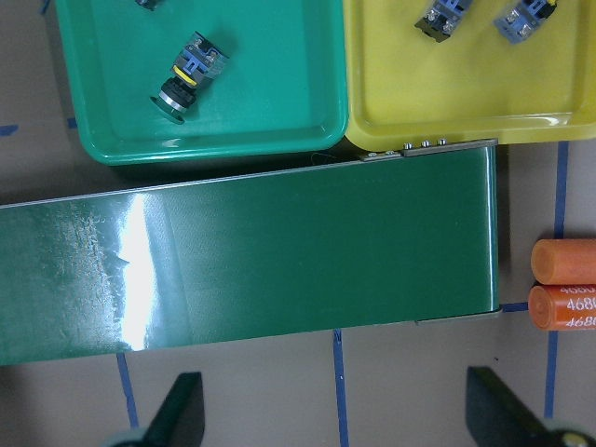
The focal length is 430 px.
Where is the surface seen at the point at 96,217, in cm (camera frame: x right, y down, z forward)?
(-17.8, -0.5, 38.0)

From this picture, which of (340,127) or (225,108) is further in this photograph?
(225,108)

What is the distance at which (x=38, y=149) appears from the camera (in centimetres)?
43.6

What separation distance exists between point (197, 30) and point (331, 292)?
274 mm

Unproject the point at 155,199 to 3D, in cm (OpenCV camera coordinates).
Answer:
(-12.6, -2.1, 37.6)

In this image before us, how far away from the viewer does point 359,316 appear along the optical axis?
1.300 ft

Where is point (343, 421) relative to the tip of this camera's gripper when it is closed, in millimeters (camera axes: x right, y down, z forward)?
(39, 173, 344)

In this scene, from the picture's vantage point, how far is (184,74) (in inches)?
14.95

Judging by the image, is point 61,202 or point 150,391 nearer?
point 61,202

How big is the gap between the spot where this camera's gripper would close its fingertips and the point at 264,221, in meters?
0.231

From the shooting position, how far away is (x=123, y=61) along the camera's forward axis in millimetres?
413

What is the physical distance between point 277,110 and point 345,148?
75mm

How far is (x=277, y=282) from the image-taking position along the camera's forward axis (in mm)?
391

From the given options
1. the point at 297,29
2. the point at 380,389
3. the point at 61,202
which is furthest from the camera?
the point at 380,389

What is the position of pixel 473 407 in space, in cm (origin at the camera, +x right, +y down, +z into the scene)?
(5.6, 5.9, 14.0)

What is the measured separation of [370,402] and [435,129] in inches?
12.26

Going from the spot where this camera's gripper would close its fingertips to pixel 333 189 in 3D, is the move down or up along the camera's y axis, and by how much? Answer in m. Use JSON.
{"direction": "up", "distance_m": 0.087}

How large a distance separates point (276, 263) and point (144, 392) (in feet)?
0.820

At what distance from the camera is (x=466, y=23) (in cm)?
40.2

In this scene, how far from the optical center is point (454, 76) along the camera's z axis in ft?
1.355

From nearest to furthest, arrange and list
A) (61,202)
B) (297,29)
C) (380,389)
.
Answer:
(61,202), (297,29), (380,389)

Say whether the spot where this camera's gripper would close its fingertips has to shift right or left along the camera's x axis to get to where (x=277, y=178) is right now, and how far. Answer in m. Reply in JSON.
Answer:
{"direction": "left", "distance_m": 0.031}

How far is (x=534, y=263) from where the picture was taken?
0.446m

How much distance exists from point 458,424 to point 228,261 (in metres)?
0.341

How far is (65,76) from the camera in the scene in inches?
16.50

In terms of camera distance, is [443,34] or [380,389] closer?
[443,34]

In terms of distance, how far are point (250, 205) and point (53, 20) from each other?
10.28 inches
